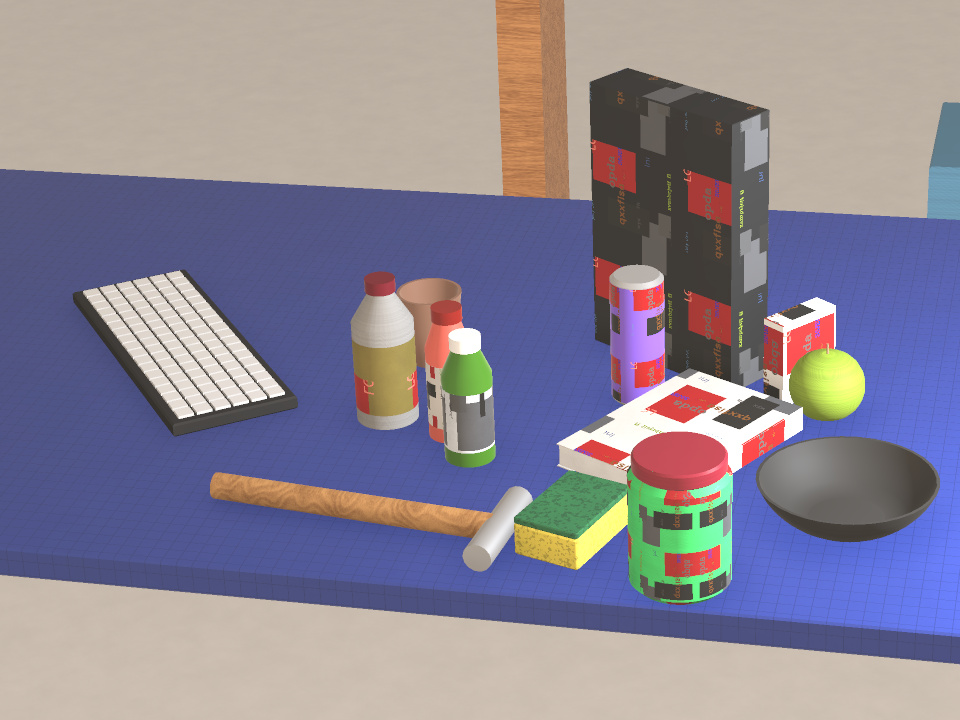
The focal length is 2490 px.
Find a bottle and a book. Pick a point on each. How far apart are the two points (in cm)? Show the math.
Bottle: pixel (384, 357), depth ≈ 240.3 cm
Book: pixel (686, 410), depth ≈ 239.6 cm
Difference across the image ≈ 29.5 cm
Depth difference = 240.3 - 239.6 = 0.7 cm
Straight-line distance = √(difference across the image² + depth difference²) = √(29.5² + 0.7²) = 29.5 cm
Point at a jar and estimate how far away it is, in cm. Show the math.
Position in the image: (679, 518)
Edge pixels: (679, 431), (679, 604)
Apparent size = 604 - 431 = 173 px
Actual size ≈ 14.7 cm
Depth = focal length · actual size / apparent size = 2490 · 14.7 / 173 = 211.6 cm
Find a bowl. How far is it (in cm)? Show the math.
Position in the image: (847, 487)
Edge pixels: (758, 489), (939, 489)
Apparent size = 939 - 758 = 181 px
Actual size ≈ 16.0 cm
Depth = focal length · actual size / apparent size = 2490 · 16.0 / 181 = 220.1 cm
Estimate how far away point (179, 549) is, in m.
2.245
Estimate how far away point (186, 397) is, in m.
2.484
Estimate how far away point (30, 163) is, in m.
5.619
